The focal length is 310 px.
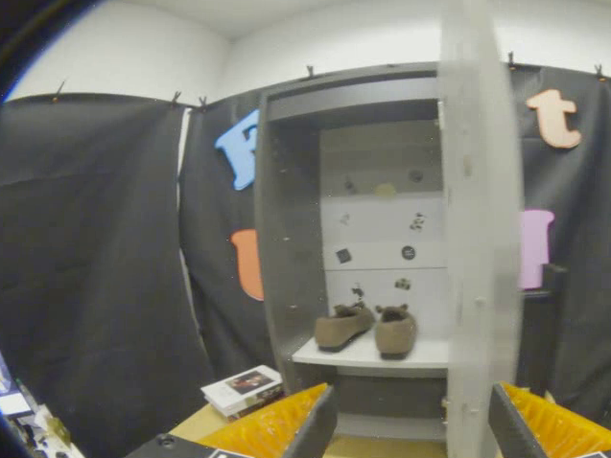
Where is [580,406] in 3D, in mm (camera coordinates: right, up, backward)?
(1022, -807, -639)

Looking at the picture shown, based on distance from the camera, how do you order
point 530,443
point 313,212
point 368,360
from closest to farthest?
point 530,443
point 368,360
point 313,212

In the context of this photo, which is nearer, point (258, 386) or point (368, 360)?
point (368, 360)

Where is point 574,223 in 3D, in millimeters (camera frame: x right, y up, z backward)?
(872, 55, -744)

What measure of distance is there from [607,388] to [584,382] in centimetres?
13.5

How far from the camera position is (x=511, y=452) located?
0.234 feet

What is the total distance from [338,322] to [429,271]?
27.8 cm

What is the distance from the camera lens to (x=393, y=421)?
0.595 metres

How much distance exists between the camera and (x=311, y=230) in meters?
0.818

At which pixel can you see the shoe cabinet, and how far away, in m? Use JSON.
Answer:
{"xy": [287, 237], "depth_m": 0.720}

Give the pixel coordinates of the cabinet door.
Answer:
(479, 246)

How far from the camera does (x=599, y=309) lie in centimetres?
66.6

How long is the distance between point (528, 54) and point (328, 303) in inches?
52.18

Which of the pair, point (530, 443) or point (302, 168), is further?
point (302, 168)

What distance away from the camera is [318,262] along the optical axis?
835 mm

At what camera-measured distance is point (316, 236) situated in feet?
2.741

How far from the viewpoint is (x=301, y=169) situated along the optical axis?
79.6 centimetres

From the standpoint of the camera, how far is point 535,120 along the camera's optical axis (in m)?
0.819

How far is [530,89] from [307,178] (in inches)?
36.07
